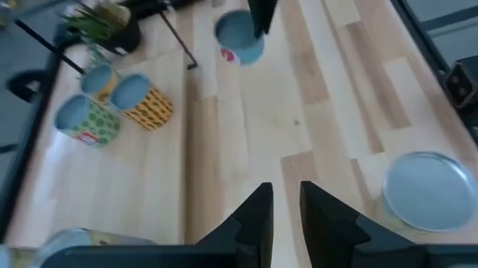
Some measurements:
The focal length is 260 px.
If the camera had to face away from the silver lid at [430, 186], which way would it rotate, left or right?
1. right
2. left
2. left

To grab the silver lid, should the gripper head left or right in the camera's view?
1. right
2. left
1. right

